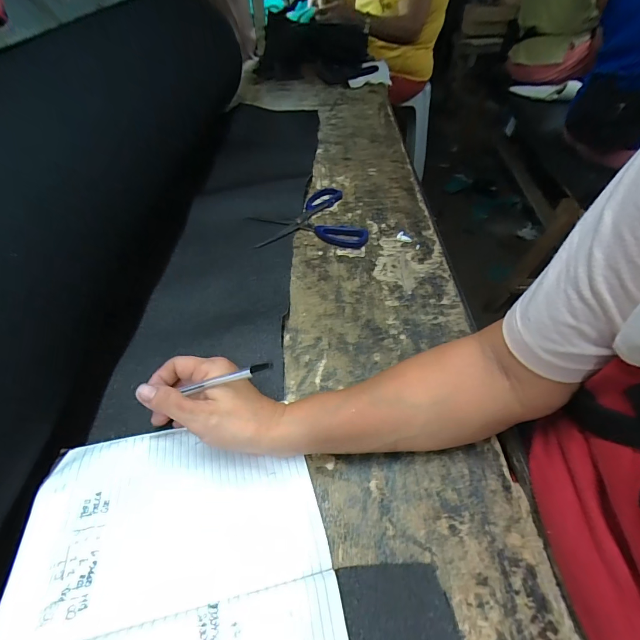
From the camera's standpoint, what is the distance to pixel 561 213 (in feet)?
3.627

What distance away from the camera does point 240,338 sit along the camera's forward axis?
37.8cm

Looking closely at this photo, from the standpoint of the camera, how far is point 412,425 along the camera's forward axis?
0.282 m

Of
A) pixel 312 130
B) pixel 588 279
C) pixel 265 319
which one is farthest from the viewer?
pixel 312 130

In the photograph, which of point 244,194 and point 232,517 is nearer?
point 232,517

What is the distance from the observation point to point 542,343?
248mm

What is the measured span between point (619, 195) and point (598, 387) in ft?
0.403

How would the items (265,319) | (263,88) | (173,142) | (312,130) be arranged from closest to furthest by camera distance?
(265,319) → (173,142) → (312,130) → (263,88)

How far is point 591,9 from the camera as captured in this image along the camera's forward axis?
4.492 feet

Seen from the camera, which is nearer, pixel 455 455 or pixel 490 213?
pixel 455 455

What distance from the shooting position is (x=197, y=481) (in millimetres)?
287

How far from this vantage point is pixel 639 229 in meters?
0.185

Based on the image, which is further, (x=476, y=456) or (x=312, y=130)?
(x=312, y=130)

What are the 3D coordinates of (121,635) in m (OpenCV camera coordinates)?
(-0.115, 0.183, 0.206)

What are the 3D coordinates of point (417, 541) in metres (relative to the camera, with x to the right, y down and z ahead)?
(0.073, 0.166, 0.267)

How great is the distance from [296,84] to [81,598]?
1.166m

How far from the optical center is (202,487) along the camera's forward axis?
0.284 m

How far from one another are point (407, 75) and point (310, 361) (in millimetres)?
1463

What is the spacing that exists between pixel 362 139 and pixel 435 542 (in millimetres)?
740

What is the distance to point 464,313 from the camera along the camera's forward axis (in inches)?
16.54

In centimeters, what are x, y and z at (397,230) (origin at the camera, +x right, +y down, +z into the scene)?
(11.6, -13.5, 53.7)

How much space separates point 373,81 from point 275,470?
108.4cm

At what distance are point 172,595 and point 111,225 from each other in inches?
27.22
